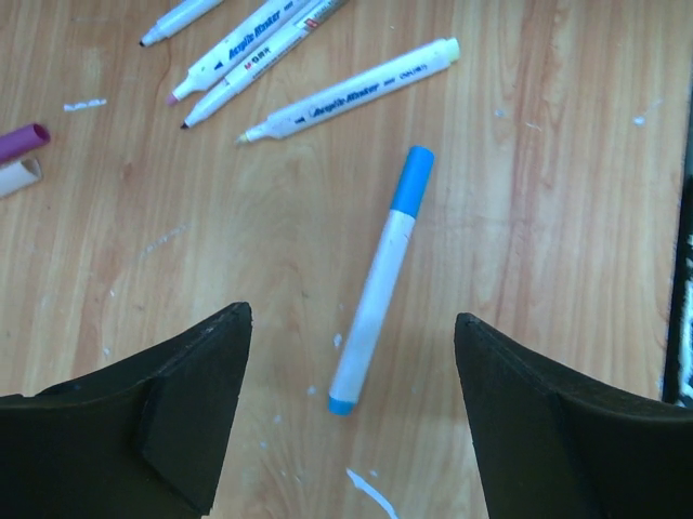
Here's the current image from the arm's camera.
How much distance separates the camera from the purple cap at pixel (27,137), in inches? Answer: The depth is 8.7 inches.
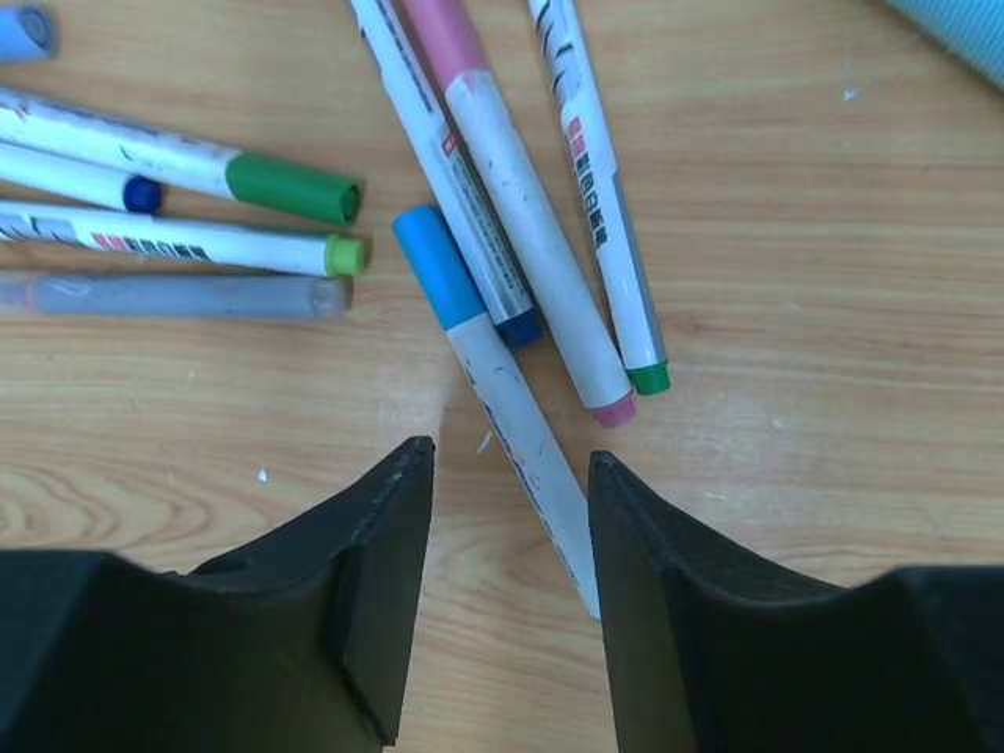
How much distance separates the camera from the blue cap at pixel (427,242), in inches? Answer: The depth is 6.0 inches.
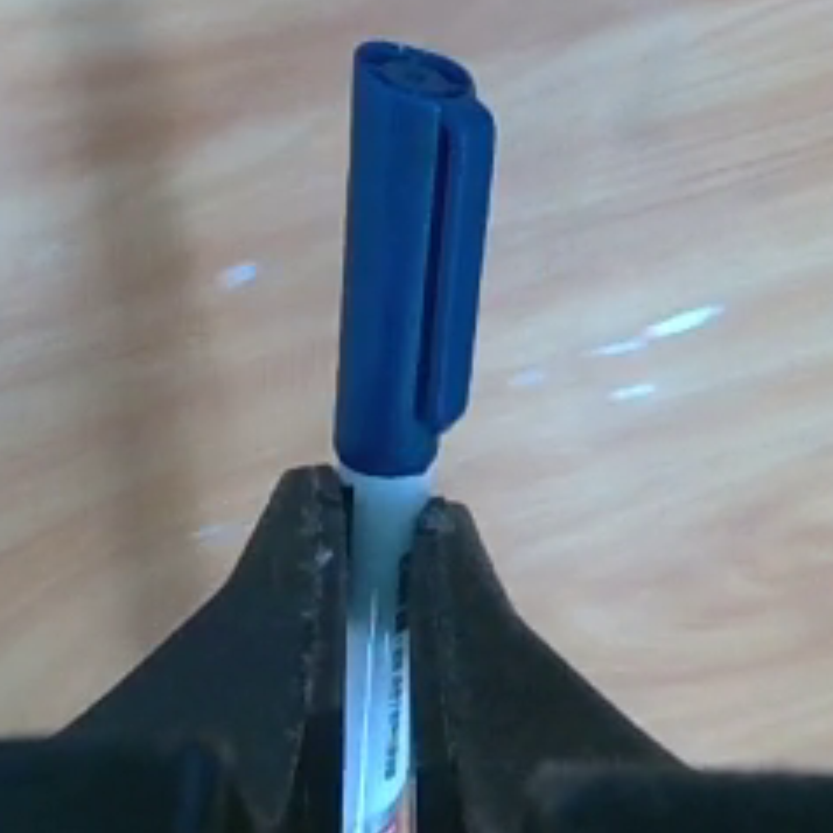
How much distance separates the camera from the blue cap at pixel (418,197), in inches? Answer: The depth is 4.9 inches.
